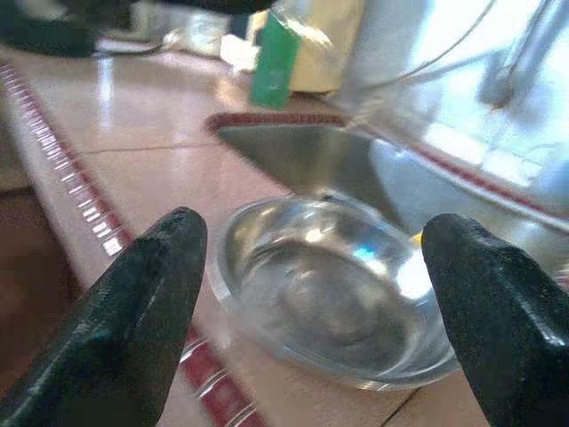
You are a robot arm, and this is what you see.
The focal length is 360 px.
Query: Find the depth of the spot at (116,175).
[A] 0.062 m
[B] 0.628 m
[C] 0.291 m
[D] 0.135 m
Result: [C] 0.291 m
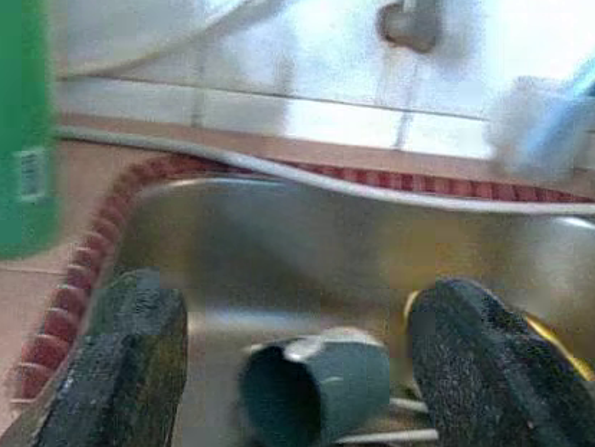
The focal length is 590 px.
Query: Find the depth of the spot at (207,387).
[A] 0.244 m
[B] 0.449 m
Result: [B] 0.449 m
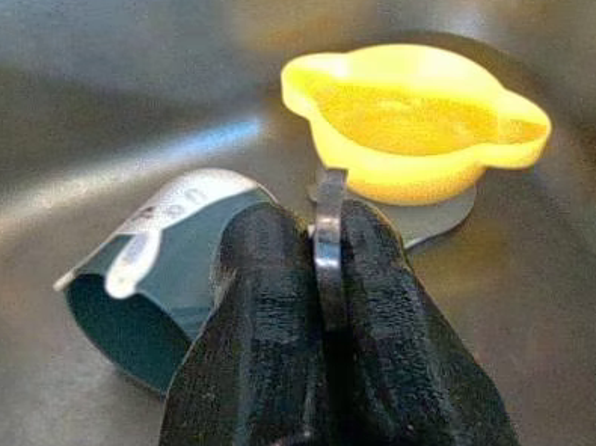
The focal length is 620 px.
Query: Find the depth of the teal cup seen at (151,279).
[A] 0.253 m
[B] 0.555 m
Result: [A] 0.253 m
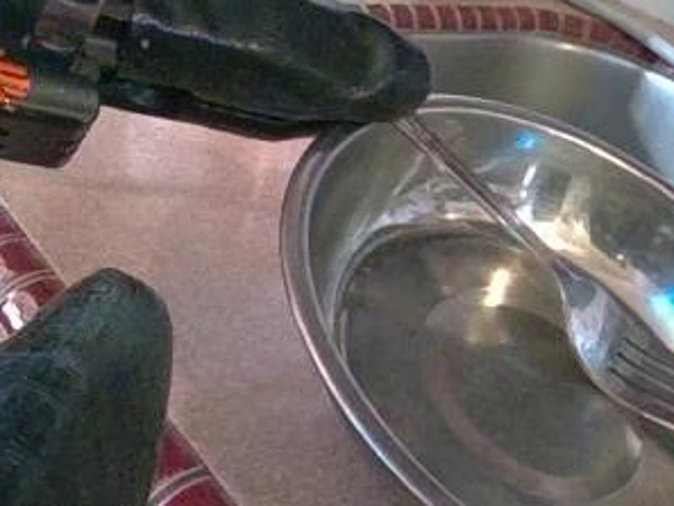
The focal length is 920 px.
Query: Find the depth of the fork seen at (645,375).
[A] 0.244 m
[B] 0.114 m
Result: [A] 0.244 m
